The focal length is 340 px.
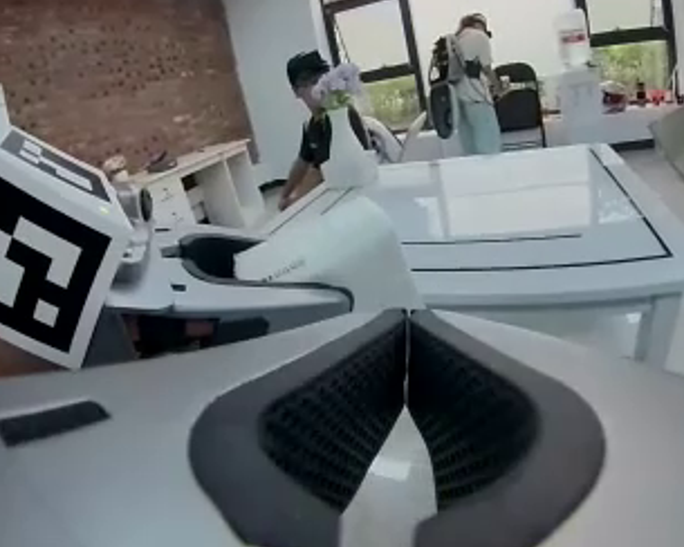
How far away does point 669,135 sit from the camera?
62.65 inches

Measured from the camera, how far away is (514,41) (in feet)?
7.75

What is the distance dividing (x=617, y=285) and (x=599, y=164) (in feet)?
1.42

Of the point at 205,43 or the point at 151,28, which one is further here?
the point at 205,43

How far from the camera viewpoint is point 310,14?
274.2cm

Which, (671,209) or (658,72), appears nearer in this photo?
(671,209)

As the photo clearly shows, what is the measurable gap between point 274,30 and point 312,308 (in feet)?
12.60

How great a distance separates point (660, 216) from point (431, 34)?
10.495 ft

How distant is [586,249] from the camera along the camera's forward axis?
394 mm

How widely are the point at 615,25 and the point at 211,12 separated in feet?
13.96

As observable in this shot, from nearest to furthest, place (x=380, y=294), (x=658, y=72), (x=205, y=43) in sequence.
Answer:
(x=380, y=294) < (x=658, y=72) < (x=205, y=43)

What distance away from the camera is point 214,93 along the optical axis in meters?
3.24

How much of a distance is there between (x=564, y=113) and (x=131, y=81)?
3.71 metres

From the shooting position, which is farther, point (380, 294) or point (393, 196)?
point (393, 196)

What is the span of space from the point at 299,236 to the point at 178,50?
3.64m

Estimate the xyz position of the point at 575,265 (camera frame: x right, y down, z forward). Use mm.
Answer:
(294, 8, 382)

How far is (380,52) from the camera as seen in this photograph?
296.4 cm

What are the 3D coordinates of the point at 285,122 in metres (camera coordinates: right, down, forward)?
(-0.681, -1.634, 3.554)

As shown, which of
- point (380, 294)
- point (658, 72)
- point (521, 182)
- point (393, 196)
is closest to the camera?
point (380, 294)

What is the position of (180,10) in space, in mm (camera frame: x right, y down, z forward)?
(-1770, -2411, 2613)

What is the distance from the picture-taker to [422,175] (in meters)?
0.83

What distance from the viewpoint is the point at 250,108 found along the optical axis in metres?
3.65

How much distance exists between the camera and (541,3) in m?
2.04
